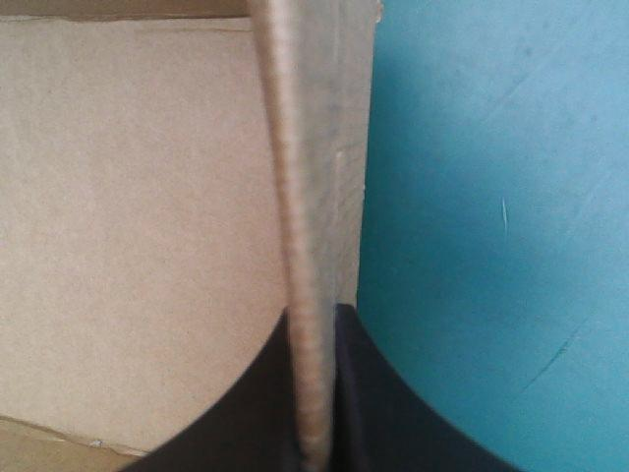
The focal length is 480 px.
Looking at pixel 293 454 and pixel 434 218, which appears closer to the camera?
pixel 293 454

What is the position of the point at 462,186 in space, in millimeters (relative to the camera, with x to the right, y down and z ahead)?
(57, -10, 187)

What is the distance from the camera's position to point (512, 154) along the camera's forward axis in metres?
0.180

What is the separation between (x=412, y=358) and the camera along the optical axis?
203mm

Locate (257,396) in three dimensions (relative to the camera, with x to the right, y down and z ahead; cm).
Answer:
(-0.9, 2.9, 7.8)

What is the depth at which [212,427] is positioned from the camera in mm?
69

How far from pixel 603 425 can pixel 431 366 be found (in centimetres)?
6.5

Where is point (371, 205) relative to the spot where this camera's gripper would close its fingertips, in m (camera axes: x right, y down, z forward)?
(0.023, -0.036, 0.078)

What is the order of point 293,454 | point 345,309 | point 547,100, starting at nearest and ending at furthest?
point 293,454 < point 345,309 < point 547,100

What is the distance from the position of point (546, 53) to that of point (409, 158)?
0.059 metres

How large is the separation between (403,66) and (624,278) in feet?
0.364

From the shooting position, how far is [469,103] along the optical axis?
0.597ft

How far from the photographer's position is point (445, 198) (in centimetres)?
19.0

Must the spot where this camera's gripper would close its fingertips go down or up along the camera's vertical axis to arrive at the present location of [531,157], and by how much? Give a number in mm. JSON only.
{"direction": "up", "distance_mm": 52}

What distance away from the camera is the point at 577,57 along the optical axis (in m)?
0.168

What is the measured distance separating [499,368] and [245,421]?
15.0 cm

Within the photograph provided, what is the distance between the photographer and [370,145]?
0.645ft

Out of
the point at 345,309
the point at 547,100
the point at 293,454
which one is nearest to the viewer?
the point at 293,454

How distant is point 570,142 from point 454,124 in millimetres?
40

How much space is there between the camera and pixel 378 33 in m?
0.189

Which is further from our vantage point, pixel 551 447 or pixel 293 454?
pixel 551 447

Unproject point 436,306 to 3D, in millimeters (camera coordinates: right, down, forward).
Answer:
(50, 38, 197)

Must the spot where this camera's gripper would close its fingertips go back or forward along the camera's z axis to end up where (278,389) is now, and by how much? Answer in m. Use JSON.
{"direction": "back", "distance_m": 0.042}

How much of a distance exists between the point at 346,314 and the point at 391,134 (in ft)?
0.329

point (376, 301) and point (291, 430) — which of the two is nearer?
point (291, 430)

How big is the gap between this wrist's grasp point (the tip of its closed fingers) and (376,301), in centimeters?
8.6

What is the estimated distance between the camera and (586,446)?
18.6 centimetres
